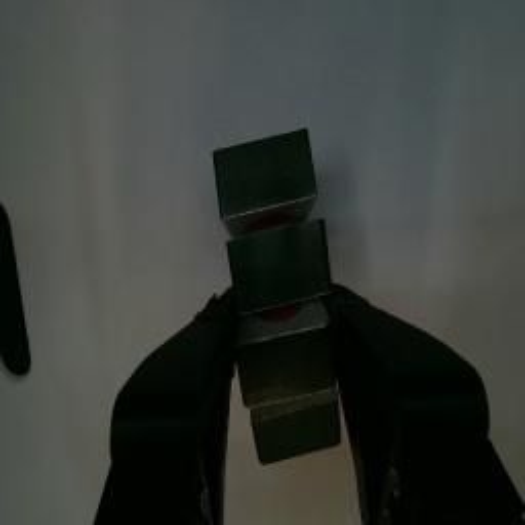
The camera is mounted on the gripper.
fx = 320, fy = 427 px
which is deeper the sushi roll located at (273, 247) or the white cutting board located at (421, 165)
The white cutting board.
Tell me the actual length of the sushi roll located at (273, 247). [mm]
About 32 mm.
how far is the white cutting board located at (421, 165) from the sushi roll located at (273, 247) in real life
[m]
About 0.089 m.
